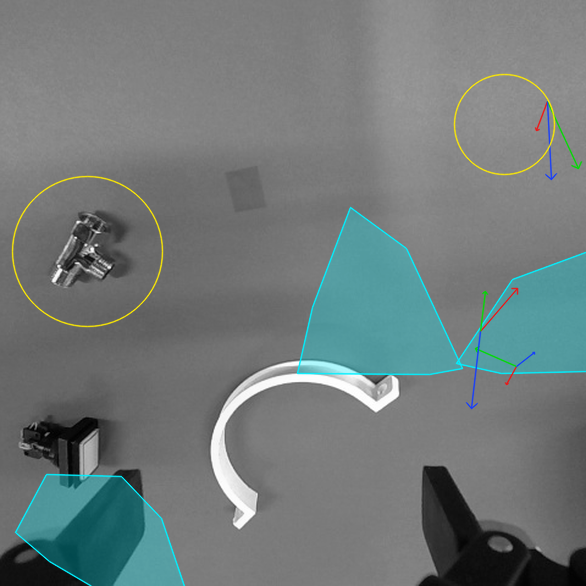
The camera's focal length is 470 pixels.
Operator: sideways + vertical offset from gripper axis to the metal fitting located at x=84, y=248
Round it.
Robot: 6 in to the left; 3 in up.
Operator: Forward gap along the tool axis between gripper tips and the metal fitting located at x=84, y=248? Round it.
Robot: 8 in.
